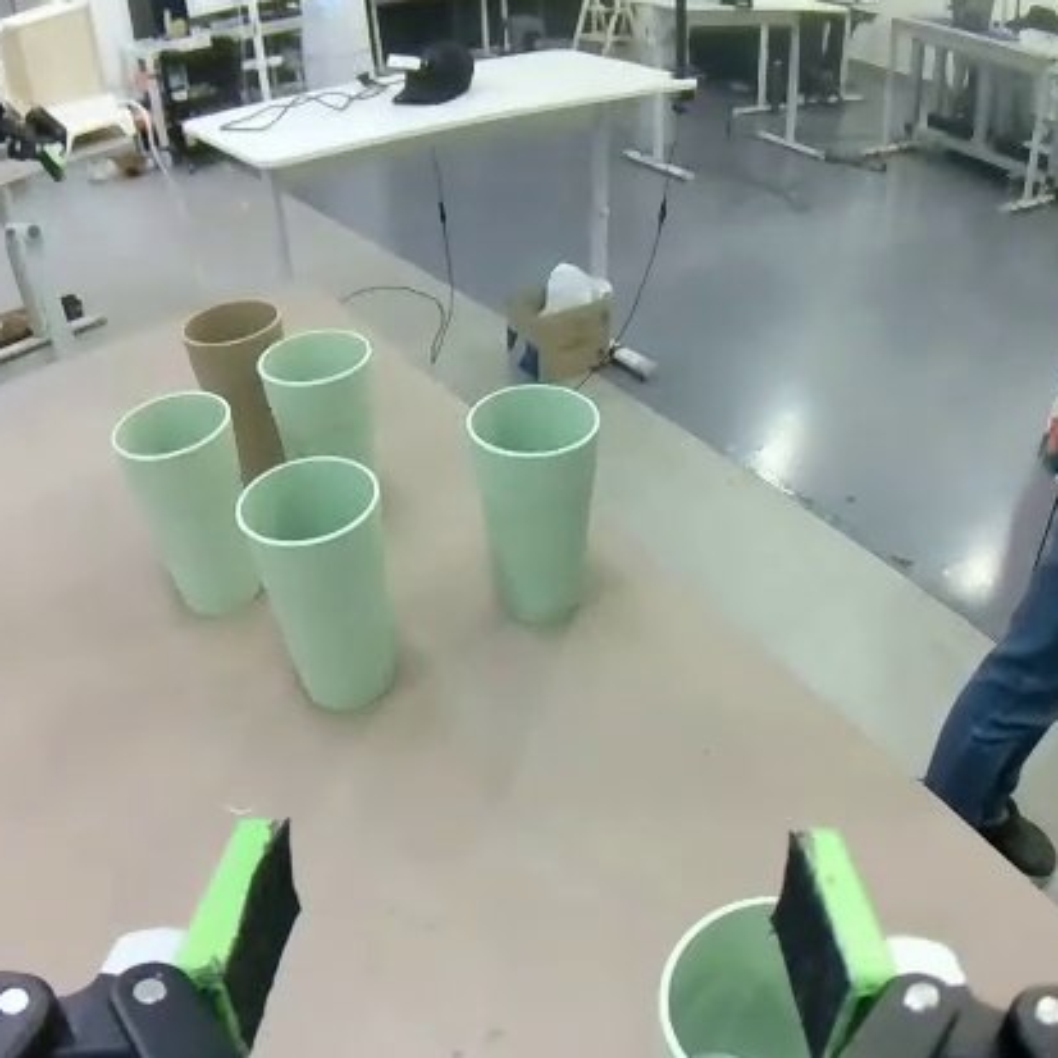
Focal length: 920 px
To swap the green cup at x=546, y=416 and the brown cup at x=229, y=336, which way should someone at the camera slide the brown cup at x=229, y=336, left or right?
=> right
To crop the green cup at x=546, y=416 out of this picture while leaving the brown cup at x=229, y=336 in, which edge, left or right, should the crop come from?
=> right
